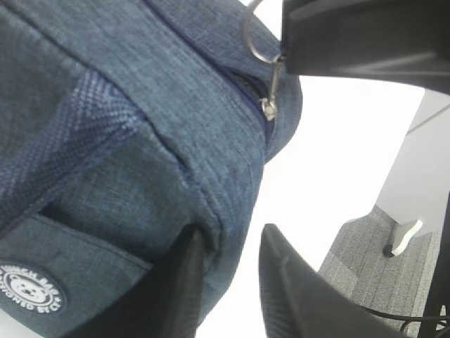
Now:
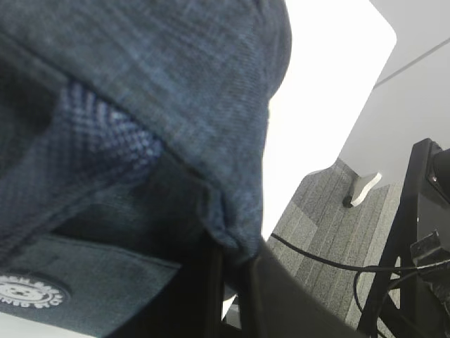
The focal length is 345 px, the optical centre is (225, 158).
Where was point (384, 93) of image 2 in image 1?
[418, 139]
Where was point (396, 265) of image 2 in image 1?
[442, 313]
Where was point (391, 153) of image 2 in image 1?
[431, 199]
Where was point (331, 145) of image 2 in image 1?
[366, 194]
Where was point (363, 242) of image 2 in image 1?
[408, 295]
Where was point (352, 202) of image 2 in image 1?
[393, 251]
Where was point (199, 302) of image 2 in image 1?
on the gripper
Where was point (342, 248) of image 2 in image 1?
[385, 301]
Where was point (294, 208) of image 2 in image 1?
[332, 257]
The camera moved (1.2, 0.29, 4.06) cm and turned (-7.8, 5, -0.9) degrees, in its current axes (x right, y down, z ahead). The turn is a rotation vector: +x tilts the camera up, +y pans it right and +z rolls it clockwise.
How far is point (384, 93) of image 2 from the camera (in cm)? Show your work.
Same point in image 1: (418, 139)
Lens distortion: small
Without the rotation = (418, 139) rotated by (7.8, -5, 0.9) degrees = (383, 96)
Shift in y = 96 - 93 = 3 px, too small to triangulate
Depth by eye ~ 128.6 cm
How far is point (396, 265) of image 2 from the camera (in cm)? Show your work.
Same point in image 1: (442, 313)
Lens distortion: small
Without the rotation = (442, 313) rotated by (7.8, -5, 0.9) degrees = (391, 257)
Shift in y = 257 - 265 = -8 px, too small to triangulate
Depth by eye ~ 44.9 cm
